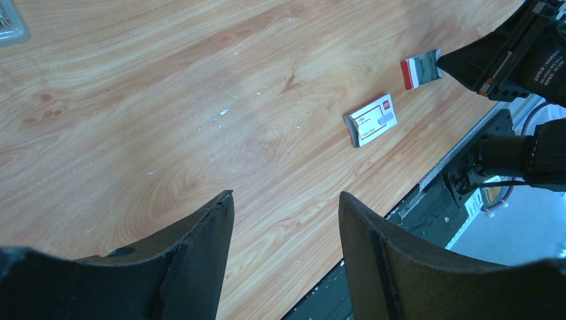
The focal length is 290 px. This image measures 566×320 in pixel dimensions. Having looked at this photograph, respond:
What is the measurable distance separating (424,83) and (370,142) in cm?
12.0

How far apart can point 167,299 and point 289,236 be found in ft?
0.792

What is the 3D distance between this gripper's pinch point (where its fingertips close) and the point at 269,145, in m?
0.138

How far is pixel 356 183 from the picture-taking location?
0.341m

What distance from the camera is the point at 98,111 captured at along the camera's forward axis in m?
0.211

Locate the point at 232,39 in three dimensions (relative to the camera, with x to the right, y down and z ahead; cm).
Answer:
(-5.0, -11.1, 25.7)

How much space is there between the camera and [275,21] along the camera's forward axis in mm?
277

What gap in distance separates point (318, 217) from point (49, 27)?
277 millimetres

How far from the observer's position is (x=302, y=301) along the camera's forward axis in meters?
0.314

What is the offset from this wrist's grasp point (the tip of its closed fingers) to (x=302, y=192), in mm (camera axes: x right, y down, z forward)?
(17, 14, 155)

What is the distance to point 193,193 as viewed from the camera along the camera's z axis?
249 mm

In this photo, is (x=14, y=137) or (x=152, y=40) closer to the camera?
(x=14, y=137)

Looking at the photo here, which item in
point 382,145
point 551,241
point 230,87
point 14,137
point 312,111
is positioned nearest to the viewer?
point 14,137

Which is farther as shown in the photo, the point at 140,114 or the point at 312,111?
the point at 312,111

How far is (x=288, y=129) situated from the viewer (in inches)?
11.46

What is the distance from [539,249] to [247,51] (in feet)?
2.345

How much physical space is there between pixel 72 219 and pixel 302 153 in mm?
202

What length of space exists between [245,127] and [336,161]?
4.44 inches

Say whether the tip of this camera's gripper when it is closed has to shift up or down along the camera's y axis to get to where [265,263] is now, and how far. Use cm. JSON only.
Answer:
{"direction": "down", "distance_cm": 8.4}

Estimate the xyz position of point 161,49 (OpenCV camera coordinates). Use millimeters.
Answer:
(-101, -91, 230)

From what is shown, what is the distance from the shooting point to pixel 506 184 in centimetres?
42.3

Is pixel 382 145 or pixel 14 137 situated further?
pixel 382 145

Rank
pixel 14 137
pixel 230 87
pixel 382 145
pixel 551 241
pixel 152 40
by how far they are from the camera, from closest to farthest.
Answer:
pixel 14 137
pixel 152 40
pixel 230 87
pixel 382 145
pixel 551 241

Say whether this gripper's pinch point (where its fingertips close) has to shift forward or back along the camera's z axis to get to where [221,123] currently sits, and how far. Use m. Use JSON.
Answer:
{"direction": "forward", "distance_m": 0.108}

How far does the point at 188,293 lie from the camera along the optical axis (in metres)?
0.080

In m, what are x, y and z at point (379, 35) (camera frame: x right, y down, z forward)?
(0.110, -0.154, 0.345)

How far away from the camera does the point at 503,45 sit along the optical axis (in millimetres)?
297
